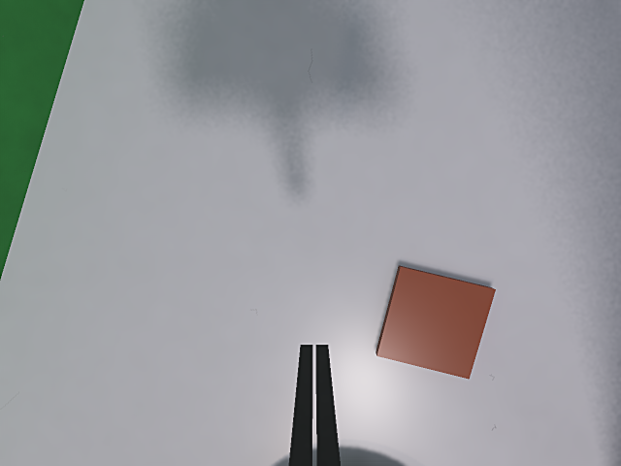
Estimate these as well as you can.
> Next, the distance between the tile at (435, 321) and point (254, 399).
approx 13.5 cm
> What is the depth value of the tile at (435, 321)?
It's 19.6 cm away.
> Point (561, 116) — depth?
Its depth is about 18.6 cm.
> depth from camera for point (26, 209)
Approximately 21.1 cm.
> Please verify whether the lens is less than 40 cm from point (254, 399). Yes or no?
yes
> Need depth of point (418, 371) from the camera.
Looks like 20.4 cm.
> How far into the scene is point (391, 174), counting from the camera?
I'd say 19.5 cm.
